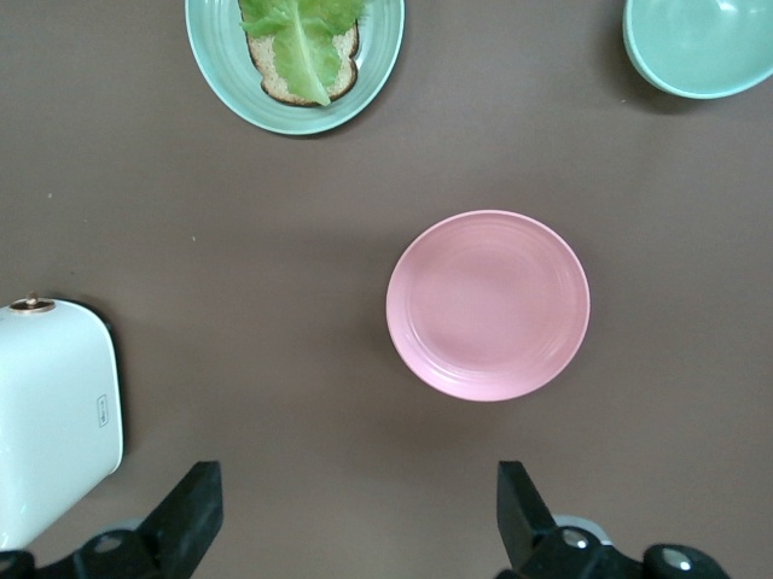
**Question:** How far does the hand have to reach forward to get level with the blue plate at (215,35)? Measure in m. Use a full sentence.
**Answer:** Depth-wise, along the approach, the blue plate at (215,35) lies in front of the fingers by 0.296 m.

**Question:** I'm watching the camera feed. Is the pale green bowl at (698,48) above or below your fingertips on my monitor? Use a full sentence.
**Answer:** In the 2D image, the pale green bowl at (698,48) is above the fingertips.

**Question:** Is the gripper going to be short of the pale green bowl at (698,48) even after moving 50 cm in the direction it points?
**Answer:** No.

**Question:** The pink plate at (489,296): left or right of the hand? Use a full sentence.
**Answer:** With respect to the fingers, the pink plate at (489,296) is located on the right.

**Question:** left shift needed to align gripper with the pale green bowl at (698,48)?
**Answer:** No.

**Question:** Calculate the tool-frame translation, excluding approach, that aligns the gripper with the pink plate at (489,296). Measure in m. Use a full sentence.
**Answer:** It's 0.112 m right and 0.033 m up in the gripper's frame.

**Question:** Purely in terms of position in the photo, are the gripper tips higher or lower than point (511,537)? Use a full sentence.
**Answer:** In the photo, the gripper tips appear higher than point (511,537).

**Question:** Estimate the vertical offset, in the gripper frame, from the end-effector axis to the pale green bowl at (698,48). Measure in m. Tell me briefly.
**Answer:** Shift 0.246 m up.

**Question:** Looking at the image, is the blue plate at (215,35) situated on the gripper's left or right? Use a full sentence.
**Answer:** To grasp the blue plate at (215,35), the jaws have to slide left.

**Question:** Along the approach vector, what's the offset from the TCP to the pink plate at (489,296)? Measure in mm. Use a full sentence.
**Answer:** Along the gripper's pointing direction, the pink plate at (489,296) lies ahead of the fingertips by 323 mm.

